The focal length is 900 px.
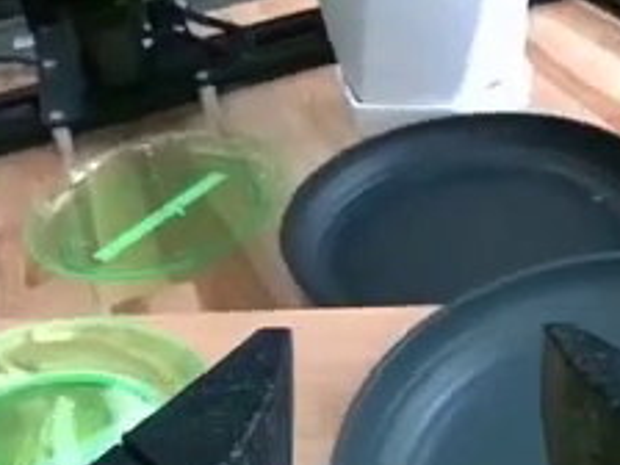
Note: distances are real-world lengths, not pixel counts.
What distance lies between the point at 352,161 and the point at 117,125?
0.220 meters

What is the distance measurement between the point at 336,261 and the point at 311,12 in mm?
341

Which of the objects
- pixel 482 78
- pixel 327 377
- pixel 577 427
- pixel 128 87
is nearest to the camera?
pixel 577 427

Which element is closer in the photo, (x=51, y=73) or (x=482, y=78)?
(x=482, y=78)

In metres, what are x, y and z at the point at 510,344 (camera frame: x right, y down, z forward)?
(0.070, 0.039, 0.310)

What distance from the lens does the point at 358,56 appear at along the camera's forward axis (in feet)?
1.820

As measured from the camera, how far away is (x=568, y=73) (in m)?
0.611

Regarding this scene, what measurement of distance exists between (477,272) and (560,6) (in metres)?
0.354

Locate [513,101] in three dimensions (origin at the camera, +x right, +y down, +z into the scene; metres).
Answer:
(0.132, -0.085, 0.573)

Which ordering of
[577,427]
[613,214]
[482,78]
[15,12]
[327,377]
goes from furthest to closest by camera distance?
1. [15,12]
2. [482,78]
3. [613,214]
4. [327,377]
5. [577,427]

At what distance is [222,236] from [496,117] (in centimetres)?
17.7

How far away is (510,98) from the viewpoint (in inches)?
22.45

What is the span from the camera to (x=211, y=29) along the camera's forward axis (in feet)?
2.347

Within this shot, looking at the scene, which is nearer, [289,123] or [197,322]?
[197,322]

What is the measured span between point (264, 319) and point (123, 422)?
0.240ft

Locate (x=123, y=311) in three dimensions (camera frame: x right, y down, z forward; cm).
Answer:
(-9.7, 4.1, 47.1)

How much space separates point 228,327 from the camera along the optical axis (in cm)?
37.3

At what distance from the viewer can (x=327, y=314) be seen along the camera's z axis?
370 mm

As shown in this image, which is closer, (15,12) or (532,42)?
(532,42)

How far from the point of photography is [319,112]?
62.3 centimetres

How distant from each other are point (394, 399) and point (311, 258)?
17.4 cm

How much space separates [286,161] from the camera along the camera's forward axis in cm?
57.4

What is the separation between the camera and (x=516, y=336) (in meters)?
0.312
